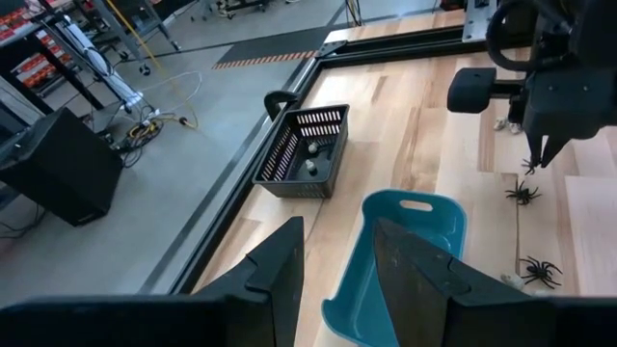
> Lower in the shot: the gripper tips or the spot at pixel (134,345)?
the spot at pixel (134,345)
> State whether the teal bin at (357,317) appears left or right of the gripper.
right
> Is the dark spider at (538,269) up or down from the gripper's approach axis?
down
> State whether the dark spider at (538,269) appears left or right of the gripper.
right
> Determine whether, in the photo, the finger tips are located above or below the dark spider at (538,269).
above
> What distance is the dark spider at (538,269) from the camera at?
about 28.7 cm
